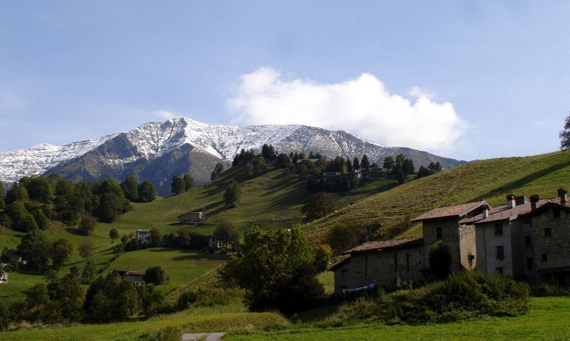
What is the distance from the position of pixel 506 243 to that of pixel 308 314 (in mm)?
16545

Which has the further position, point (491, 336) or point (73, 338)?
point (73, 338)

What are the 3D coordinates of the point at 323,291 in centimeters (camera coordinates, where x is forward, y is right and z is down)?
(5622, 336, 1058)

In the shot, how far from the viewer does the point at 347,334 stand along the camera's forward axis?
34.2 m

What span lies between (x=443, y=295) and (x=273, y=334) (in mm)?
10632

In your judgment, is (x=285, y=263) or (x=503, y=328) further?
(x=285, y=263)

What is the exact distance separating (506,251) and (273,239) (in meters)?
21.9

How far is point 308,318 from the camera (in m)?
50.0

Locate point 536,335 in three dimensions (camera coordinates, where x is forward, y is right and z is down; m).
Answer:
(28.88, 11.31, 7.43)

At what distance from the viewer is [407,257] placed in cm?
5525

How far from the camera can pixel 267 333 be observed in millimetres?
37000

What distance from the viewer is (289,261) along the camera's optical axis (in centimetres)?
5972

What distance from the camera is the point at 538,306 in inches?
1439

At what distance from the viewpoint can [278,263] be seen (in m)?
59.2

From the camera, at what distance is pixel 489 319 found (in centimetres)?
3456

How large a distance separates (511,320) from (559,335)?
5679 millimetres

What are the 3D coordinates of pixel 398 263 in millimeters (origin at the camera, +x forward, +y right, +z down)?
(55906, 9857, 8145)

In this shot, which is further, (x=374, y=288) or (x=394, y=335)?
(x=374, y=288)

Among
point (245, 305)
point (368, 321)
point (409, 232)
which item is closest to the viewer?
point (368, 321)

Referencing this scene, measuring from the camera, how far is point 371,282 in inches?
2281

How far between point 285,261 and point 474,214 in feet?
57.5

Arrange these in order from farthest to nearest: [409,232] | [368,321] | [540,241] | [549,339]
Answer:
[409,232] > [540,241] > [368,321] > [549,339]

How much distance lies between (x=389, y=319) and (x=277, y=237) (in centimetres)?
2538
